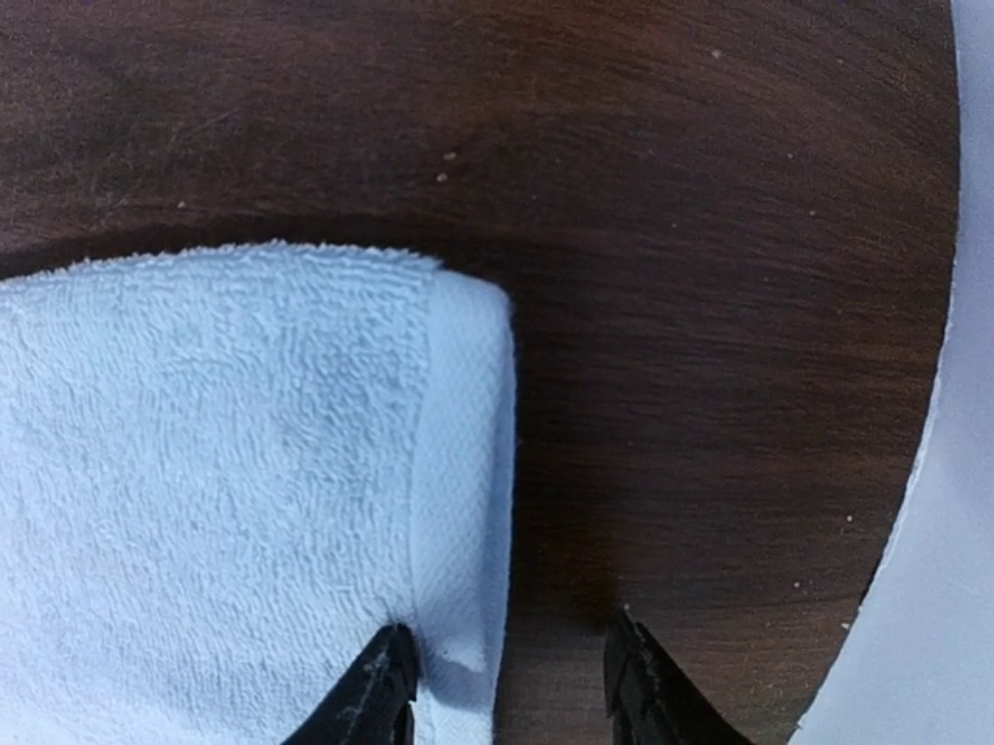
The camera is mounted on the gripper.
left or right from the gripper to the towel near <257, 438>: left
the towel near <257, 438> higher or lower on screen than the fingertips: higher
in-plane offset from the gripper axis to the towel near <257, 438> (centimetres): left by 4.5, then up by 4.2
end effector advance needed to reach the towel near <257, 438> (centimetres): 0.9
